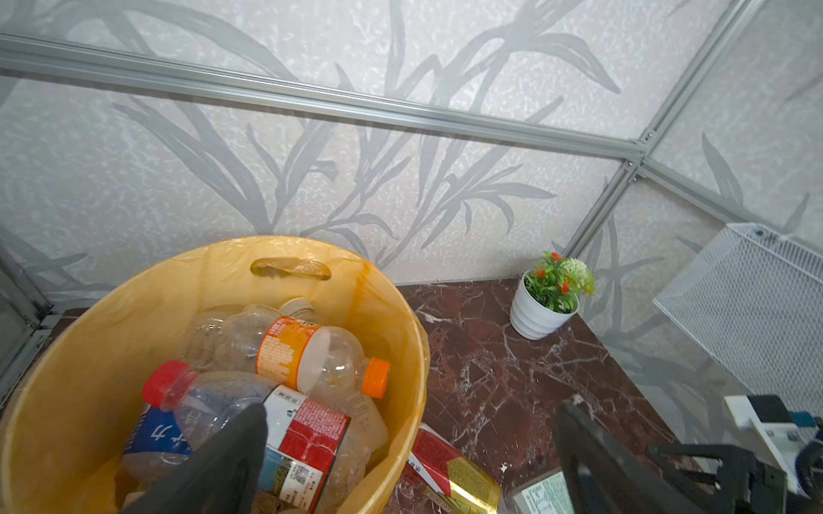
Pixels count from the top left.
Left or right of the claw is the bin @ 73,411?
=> left
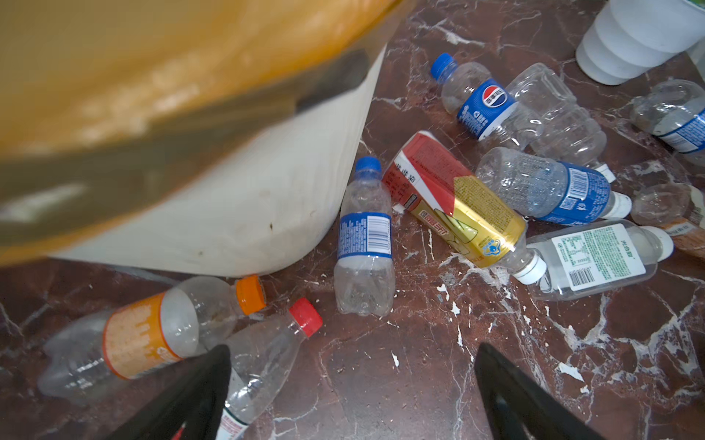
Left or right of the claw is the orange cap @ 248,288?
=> left
